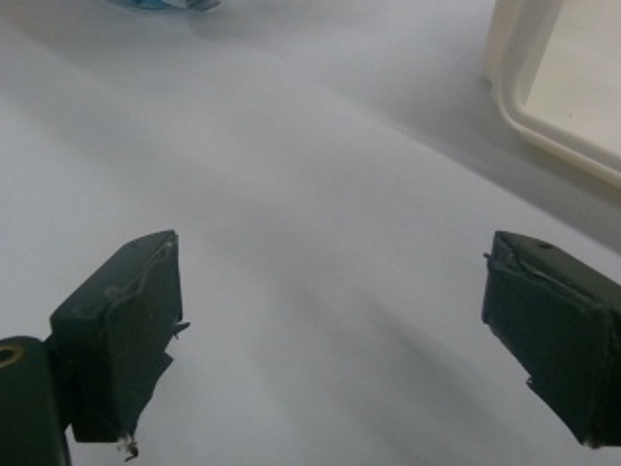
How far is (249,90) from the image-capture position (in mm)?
198

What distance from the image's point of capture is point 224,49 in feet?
0.711

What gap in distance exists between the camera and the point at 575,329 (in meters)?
0.070

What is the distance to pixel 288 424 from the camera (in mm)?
116

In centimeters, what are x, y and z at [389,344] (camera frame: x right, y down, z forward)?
(2.4, 3.4, 12.8)

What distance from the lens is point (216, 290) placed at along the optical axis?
13.9 cm

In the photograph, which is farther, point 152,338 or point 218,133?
point 218,133

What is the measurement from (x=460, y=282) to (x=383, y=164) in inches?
2.25

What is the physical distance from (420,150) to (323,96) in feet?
0.174

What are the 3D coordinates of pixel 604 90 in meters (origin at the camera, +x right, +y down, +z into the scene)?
(0.132, -0.064, 0.192)

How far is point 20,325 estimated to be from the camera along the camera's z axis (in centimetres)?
13.2

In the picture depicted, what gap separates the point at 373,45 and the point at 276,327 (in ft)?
0.520

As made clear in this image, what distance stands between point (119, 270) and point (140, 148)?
0.114 metres

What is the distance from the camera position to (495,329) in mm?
91

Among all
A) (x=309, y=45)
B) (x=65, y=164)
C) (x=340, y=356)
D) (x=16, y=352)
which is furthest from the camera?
(x=309, y=45)

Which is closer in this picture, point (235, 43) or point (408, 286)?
point (408, 286)

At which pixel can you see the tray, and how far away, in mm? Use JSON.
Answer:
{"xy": [606, 107], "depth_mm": 186}

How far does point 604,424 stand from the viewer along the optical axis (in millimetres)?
68

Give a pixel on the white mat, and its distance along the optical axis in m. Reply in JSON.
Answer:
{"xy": [274, 164], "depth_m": 0.171}
